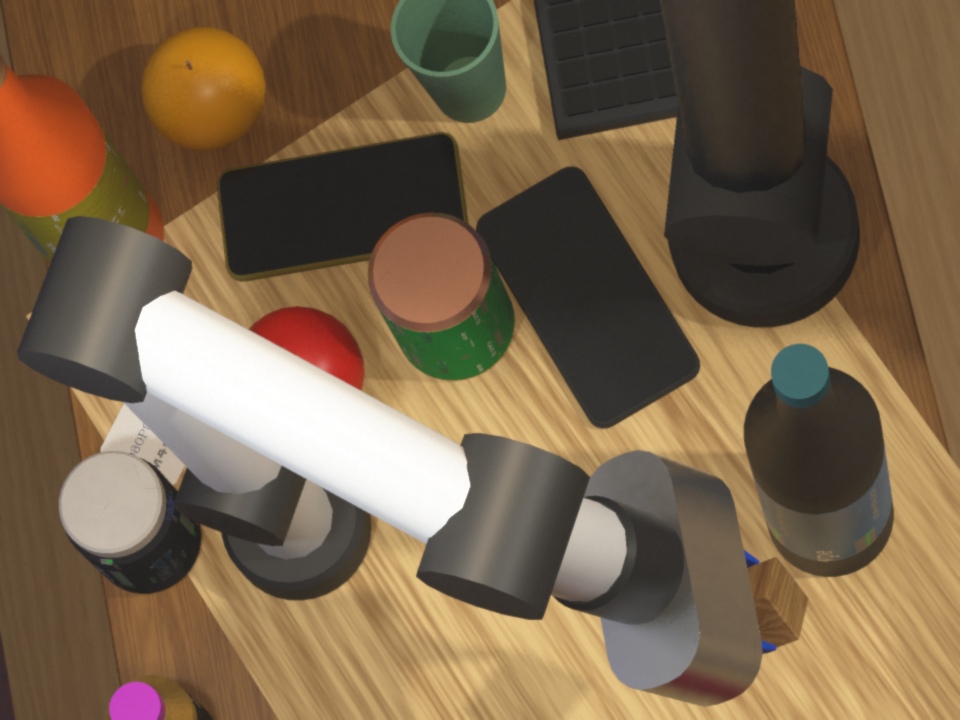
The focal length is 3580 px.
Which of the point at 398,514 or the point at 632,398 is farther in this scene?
the point at 632,398

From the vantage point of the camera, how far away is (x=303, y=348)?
7.031ft

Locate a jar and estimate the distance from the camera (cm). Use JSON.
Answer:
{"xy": [128, 522], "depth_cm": 209.7}

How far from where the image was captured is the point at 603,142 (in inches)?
87.86

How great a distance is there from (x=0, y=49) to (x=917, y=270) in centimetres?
79.6

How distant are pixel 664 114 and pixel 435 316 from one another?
8.88 inches

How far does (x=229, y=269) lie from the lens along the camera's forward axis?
2235mm

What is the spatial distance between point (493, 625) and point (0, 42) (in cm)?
105.5

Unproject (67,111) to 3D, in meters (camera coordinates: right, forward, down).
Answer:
(-0.238, 2.065, -0.143)

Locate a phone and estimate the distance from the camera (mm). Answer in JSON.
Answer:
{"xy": [588, 297], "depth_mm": 2195}

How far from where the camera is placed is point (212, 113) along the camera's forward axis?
7.252 ft

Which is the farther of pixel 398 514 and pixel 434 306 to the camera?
pixel 434 306

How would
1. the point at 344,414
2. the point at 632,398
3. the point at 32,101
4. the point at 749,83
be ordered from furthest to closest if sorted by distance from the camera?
1. the point at 632,398
2. the point at 32,101
3. the point at 749,83
4. the point at 344,414

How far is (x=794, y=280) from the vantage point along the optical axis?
2.150 m

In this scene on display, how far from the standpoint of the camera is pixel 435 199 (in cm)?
222.8

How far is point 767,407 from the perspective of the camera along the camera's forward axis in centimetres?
193.5

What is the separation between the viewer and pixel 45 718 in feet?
9.332

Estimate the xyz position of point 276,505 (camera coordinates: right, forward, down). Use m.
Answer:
(-0.114, 2.012, 0.082)

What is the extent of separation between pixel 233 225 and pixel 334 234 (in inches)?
2.56
